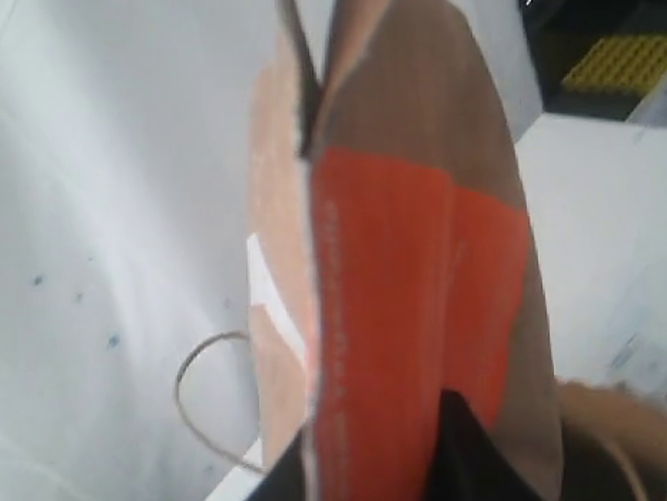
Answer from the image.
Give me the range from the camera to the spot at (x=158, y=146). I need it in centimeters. Estimated at 69 centimeters.
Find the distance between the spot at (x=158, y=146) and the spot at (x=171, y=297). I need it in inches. roughly 6 inches
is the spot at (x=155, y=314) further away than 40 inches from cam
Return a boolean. false
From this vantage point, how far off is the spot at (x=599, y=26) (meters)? About 2.49 meters.
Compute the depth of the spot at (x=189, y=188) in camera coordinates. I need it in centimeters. Roughly 72 centimeters from the viewpoint.
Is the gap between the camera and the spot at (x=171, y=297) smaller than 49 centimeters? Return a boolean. false
